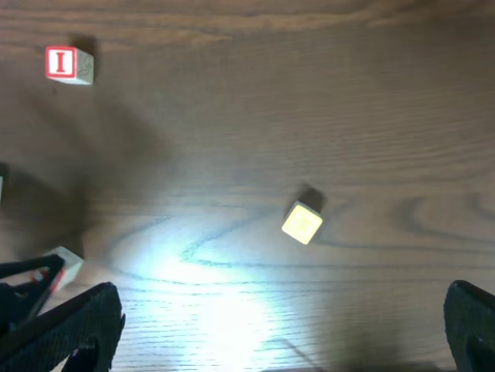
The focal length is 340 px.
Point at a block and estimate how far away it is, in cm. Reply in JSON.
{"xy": [69, 62], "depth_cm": 32.0}
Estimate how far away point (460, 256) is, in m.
0.360
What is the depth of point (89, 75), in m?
0.343
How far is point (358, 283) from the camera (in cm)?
36.5
